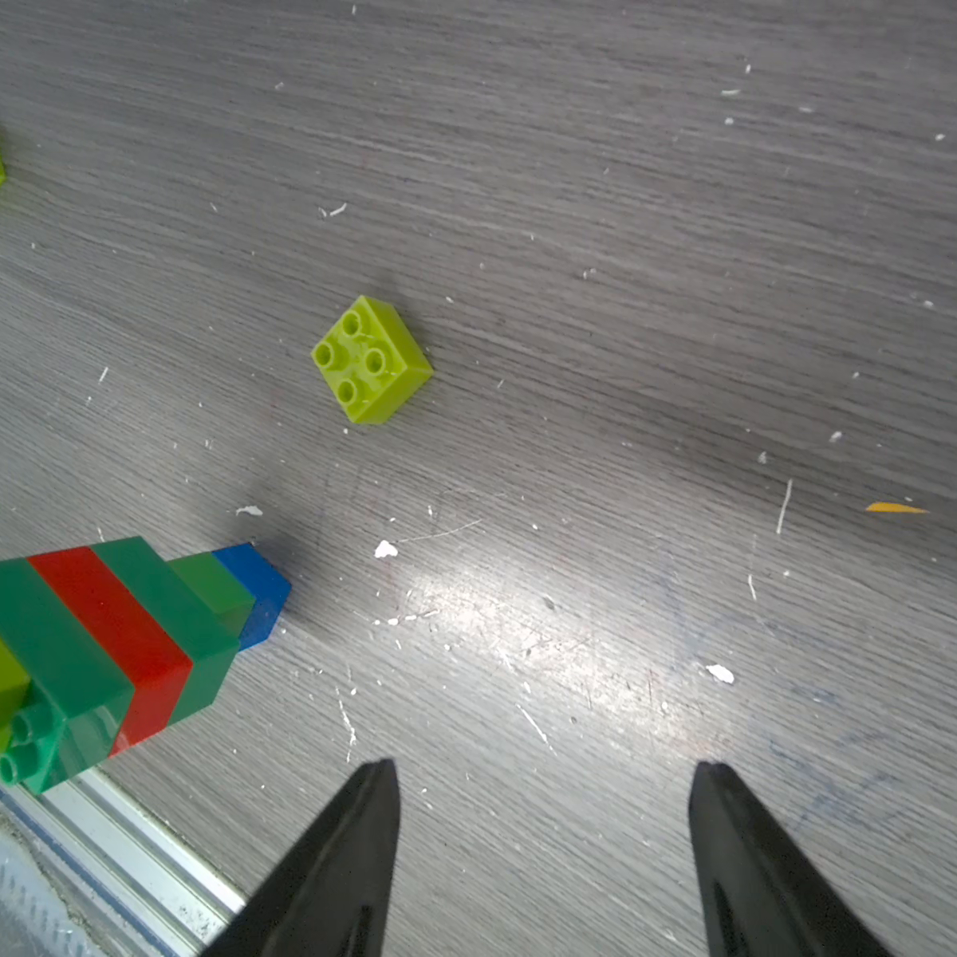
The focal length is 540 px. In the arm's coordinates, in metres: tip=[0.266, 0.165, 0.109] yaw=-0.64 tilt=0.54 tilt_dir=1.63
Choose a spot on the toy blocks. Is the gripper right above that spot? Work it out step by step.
Toy blocks: pixel (97, 637)
Spot straight below the gripper: (662, 622)
Offset right in the picture ~ -0.168 m
Offset up in the picture ~ -0.003 m
Picture right, in the arm's axes = (cos(yaw), sin(yaw)) = (cos(-0.64), sin(-0.64)) = (0.802, -0.597)
Picture up, in the arm's axes = (-sin(yaw), cos(yaw)) = (0.597, 0.802)
Move = offset right * picture right + offset up * picture up = -0.168 * (0.802, -0.597) + (-0.003) * (0.597, 0.802) = (-0.137, 0.098) m
Target = tip + move = (0.266, 0.165) + (-0.137, 0.098) = (0.129, 0.263) m
Length of the move = sqrt((-0.137)**2 + 0.098**2) = 0.168 m
Lined up (within 0.02 m)? 0.168 >= 0.02, so no
